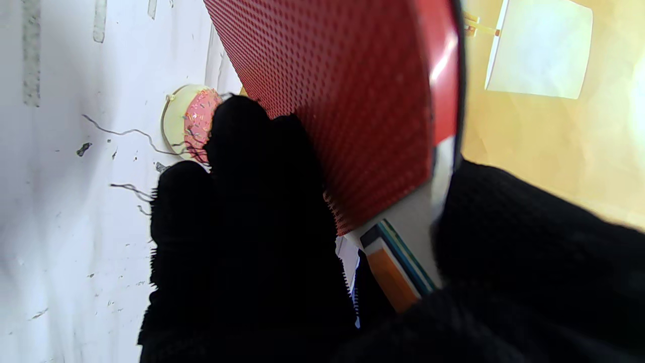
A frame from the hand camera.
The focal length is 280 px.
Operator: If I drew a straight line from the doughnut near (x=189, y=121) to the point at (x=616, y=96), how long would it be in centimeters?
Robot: 69.8
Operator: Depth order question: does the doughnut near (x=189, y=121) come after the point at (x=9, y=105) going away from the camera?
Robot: yes
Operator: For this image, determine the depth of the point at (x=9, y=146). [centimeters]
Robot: 15.3
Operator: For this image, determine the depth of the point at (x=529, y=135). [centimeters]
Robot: 47.9
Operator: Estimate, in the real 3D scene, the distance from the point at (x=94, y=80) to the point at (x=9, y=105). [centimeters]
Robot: 5.5
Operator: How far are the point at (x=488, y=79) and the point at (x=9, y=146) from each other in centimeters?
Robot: 61.0
